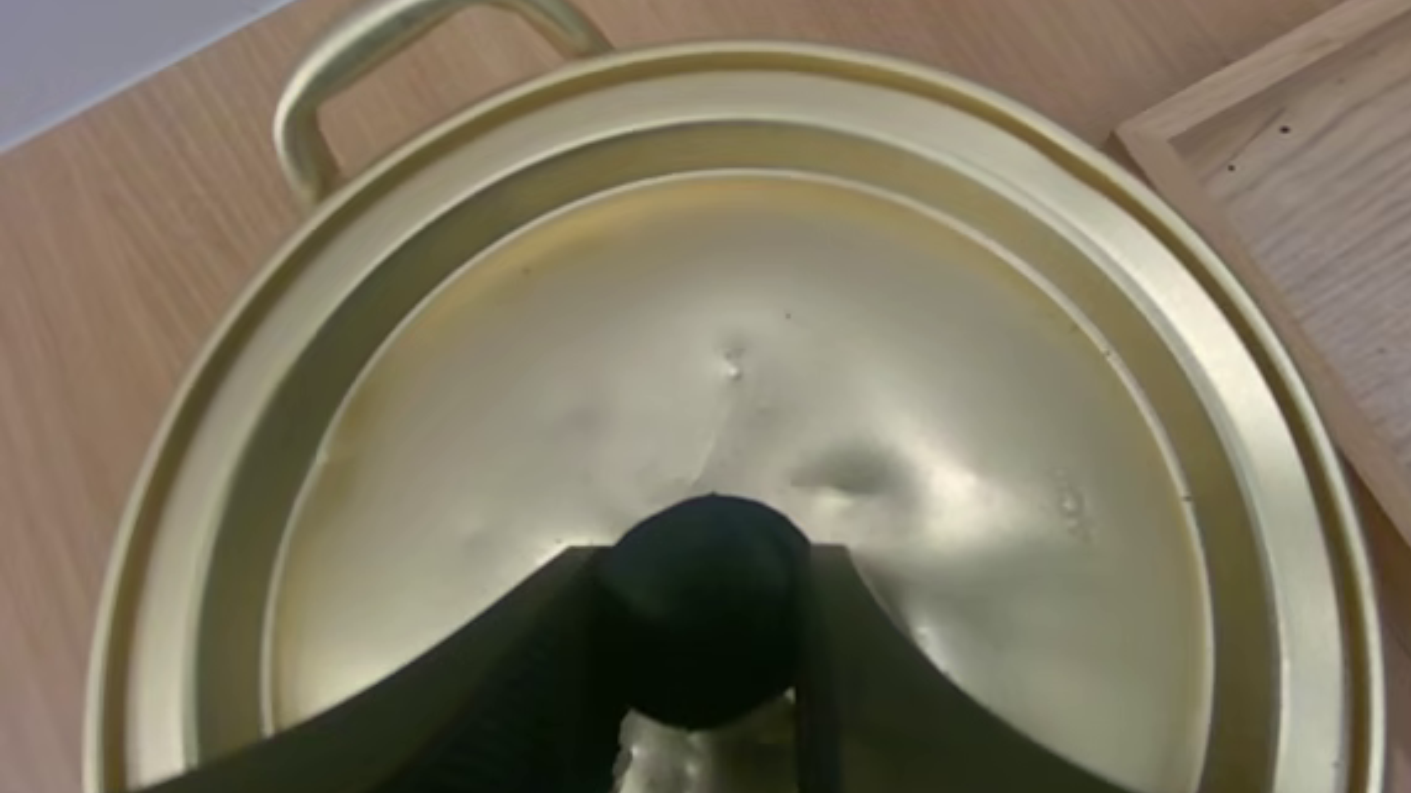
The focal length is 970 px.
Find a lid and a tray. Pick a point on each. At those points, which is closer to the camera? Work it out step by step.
Lid: pixel (826, 285), depth ≈ 14.2 cm
Tray: pixel (1380, 169), depth ≈ 20.4 cm
Compare the depths: 14.2 < 20.4
Closer to the camera: lid
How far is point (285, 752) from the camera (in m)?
0.07
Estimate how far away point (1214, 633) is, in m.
0.13
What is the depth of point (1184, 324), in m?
0.14
